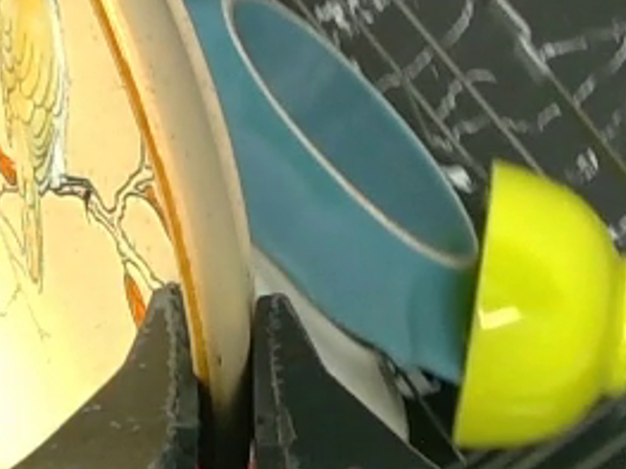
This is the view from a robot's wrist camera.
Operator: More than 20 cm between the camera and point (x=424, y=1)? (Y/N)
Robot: Y
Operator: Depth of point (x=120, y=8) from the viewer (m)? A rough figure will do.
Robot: The camera is 0.11 m from point (x=120, y=8).
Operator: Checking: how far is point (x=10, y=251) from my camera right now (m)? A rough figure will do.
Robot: Point (x=10, y=251) sits about 0.23 m away.
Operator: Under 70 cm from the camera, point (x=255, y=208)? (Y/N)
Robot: Y
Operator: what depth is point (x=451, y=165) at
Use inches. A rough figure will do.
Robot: Looks like 19 in.
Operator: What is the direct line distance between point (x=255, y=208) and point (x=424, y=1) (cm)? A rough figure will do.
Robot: 28 cm
